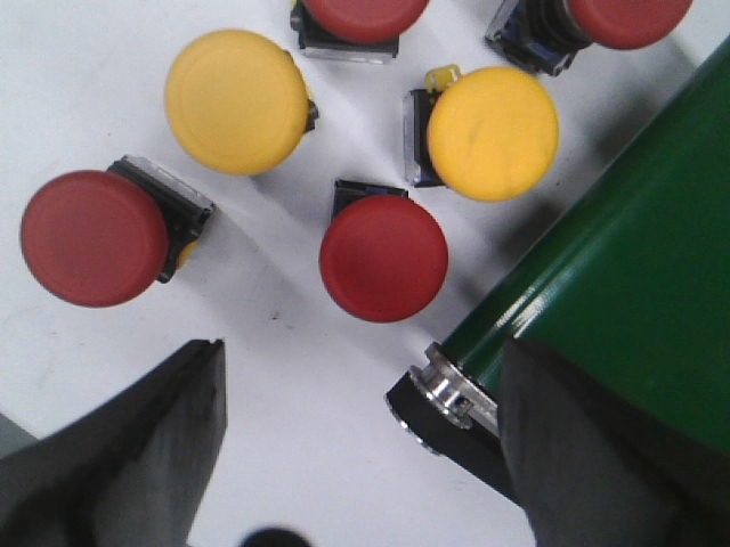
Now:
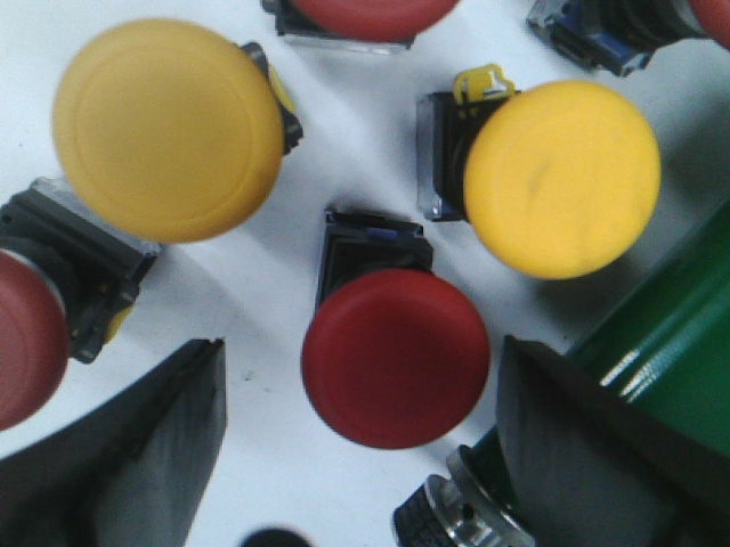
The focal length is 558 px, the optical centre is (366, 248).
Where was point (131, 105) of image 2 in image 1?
[213, 82]
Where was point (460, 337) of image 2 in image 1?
[426, 239]
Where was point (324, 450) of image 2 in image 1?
[336, 378]
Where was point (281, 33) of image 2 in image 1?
[302, 47]
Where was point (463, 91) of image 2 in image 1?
[432, 84]
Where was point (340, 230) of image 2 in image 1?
[345, 189]
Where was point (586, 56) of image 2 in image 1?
[528, 62]
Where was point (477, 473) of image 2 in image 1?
[445, 354]
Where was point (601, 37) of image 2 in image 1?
[533, 45]
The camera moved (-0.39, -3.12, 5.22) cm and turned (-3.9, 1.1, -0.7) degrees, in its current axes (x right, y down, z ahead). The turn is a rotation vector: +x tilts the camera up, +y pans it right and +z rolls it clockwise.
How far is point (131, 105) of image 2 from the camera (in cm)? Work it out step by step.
In image 1: (213, 82)
Lens distortion: small
Corrected for the turn = (213, 82) rotated by (3.9, -1.1, 0.7) degrees = (200, 37)
Disparity in x = 200 − 131 = 69 px
Pixels from centre = 200 − 366 = -166 px
Depth = (focal length × move right − pixels from centre × move ahead) / disparity = (558 × (-0.39) − (-166) × 5.22) / 69 = (-217.62 − (-866.52)) / 69 = 648.9 / 69 = 9.4 cm
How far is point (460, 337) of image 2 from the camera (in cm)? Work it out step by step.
In image 1: (426, 239)
Lens distortion: small
Corrected for the turn = (426, 239) rotated by (3.9, -1.1, 0.7) degrees = (416, 202)
Disparity in y = 202 − 337 = -135 px
Pixels from centre = 202 − 248 = -46 px
Depth = (focal length × move down − pixels from centre × move ahead) / disparity = (558 × (-3.12) − (-46) × 5.22) / (-135) = (-1740.96 − (-240.12)) / (-135) = -1500.84 / (-135) = 11.1 cm
